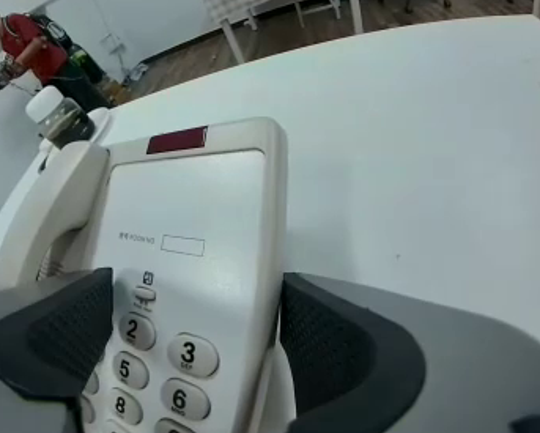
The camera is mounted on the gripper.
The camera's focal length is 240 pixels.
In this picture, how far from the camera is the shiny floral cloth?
I don't see the shiny floral cloth anywhere in the frame.
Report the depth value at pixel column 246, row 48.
I'd estimate 1875 mm.
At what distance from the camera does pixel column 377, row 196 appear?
150 mm from the camera.
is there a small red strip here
Yes
